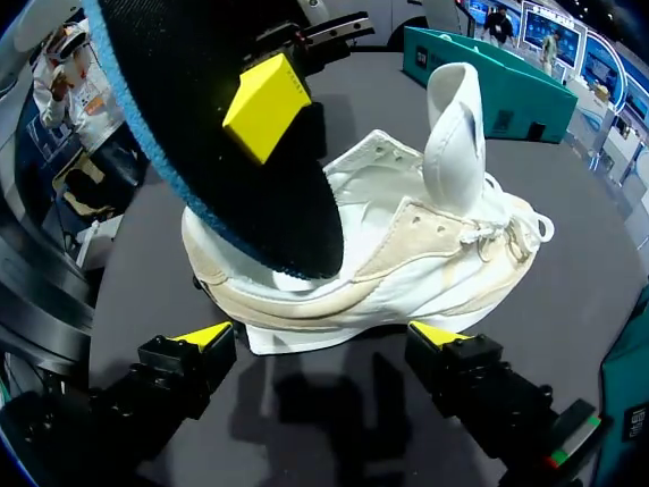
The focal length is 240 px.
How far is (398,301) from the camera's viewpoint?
0.120 metres

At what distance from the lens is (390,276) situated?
0.108 metres

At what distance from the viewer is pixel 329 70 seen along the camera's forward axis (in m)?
0.532

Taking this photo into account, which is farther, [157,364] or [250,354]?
[250,354]

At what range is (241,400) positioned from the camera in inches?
6.06

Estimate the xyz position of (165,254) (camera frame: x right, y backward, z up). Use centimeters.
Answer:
(-18.8, -23.9, -1.4)

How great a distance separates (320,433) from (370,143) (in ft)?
0.652

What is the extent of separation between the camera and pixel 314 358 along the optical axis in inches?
6.77

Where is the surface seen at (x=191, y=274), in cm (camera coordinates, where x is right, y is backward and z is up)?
(-13.9, -22.2, -3.2)

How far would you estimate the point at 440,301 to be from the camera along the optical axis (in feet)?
0.449

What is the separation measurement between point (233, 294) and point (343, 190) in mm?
94

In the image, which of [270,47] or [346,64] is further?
[346,64]

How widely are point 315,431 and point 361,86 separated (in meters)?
0.583

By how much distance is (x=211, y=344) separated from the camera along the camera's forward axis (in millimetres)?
86

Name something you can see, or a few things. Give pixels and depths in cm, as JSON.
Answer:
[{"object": "shoe", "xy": [406, 263], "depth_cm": 10.6}]

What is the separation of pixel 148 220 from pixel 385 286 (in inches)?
12.94

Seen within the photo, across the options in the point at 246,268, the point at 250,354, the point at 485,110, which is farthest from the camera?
the point at 485,110

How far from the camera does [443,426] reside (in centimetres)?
12.8
